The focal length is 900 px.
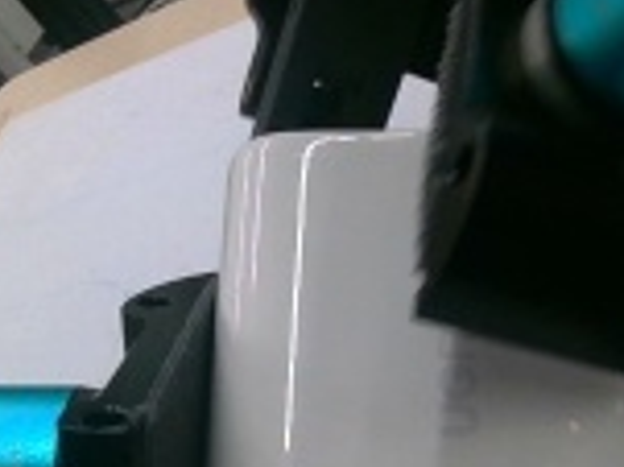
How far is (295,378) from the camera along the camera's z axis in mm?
90

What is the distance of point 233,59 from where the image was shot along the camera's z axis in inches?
19.53

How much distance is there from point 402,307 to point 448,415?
0.040ft

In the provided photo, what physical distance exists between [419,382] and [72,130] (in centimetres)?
48.7

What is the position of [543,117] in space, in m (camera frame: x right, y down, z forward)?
(0.026, -0.013, 0.101)

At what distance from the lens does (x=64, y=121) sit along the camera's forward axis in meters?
0.56

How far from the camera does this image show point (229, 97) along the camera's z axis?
0.47 metres

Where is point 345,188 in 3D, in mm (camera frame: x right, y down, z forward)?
(4, -5, 99)

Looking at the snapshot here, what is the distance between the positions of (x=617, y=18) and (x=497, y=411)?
0.04 meters

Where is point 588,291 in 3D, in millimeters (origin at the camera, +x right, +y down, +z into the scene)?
(29, 6, 93)

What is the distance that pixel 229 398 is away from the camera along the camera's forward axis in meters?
0.09

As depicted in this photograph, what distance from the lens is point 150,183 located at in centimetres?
44.6

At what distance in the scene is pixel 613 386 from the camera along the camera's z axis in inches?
3.47

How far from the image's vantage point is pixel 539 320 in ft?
0.29

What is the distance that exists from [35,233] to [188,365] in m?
0.41

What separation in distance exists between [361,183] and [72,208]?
39.4 centimetres

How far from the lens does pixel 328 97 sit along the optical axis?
0.16 m
